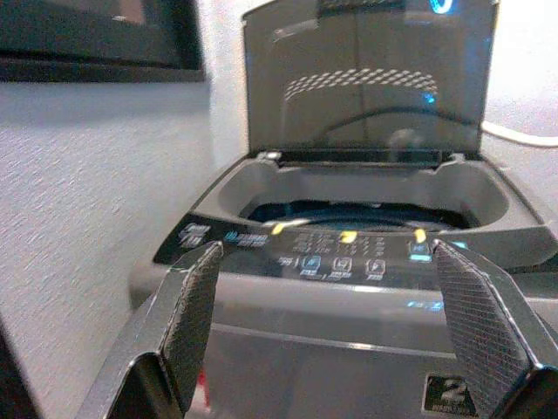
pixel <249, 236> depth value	41.2 cm
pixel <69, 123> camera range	46.4 cm
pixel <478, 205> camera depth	57.5 cm
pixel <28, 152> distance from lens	41.2 cm
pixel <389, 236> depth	38.2 cm
